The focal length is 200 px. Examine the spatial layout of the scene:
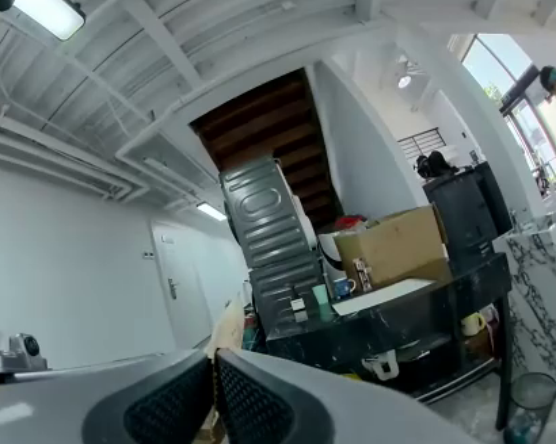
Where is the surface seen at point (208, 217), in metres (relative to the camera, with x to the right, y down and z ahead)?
(-1.459, -0.122, 4.159)

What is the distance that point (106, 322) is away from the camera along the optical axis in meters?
1.32

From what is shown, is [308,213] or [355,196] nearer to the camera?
[355,196]

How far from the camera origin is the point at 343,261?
1577mm

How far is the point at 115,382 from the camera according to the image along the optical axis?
0.04 m

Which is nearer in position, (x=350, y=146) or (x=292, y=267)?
(x=292, y=267)

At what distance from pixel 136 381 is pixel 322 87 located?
7.942 ft

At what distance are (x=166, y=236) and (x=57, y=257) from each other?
5.791 feet

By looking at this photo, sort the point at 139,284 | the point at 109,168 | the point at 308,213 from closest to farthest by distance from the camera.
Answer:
the point at 109,168, the point at 139,284, the point at 308,213

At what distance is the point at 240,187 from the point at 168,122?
90.6 cm

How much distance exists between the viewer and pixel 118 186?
6.183ft

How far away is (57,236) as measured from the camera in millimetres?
1145

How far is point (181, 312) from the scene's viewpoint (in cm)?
249.1

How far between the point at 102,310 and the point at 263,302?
155.1 centimetres

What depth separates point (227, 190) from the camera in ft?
5.16

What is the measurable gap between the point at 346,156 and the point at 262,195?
47.02 inches

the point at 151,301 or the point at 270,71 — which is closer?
the point at 270,71

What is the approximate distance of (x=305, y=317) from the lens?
0.86m

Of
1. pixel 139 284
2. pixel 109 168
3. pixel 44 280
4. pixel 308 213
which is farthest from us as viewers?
pixel 308 213

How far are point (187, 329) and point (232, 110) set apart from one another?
2.88 m

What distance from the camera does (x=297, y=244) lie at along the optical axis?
144.3 centimetres

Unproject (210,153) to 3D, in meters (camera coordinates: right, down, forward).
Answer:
(-0.691, -0.757, 2.097)

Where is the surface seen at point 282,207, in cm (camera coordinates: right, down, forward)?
(3.5, -10.3, 150.3)
